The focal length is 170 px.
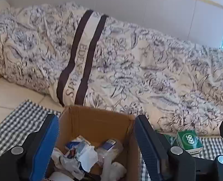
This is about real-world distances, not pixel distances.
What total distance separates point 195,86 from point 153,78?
0.22 metres

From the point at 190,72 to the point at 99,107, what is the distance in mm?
503

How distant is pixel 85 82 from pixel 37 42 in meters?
0.36

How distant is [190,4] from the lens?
1110mm

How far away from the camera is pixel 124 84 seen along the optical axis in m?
0.78

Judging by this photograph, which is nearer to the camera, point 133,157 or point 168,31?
point 133,157

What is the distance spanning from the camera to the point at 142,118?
116mm

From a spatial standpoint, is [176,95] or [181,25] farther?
[181,25]

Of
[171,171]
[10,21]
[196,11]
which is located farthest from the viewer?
[196,11]

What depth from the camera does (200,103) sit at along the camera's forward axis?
0.69 metres

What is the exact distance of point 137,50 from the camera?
0.89 meters

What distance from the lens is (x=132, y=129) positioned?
1.704 ft

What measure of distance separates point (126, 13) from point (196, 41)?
0.63 meters

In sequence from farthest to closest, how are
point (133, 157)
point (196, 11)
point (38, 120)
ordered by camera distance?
point (196, 11) → point (38, 120) → point (133, 157)

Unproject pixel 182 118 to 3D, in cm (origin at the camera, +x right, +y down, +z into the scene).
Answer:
(28.7, 11.7, 63.9)

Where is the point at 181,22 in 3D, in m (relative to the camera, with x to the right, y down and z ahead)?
(0.571, -0.526, 1.195)

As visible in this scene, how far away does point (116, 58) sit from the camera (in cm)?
86.0

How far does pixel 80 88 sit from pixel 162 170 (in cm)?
62.1

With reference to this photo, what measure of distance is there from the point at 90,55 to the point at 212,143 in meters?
0.71

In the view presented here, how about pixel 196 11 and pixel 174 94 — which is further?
pixel 196 11

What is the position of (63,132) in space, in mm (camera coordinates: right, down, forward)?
(-144, 130, 495)

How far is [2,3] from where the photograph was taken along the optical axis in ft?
3.86

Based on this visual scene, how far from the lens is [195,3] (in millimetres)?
1097
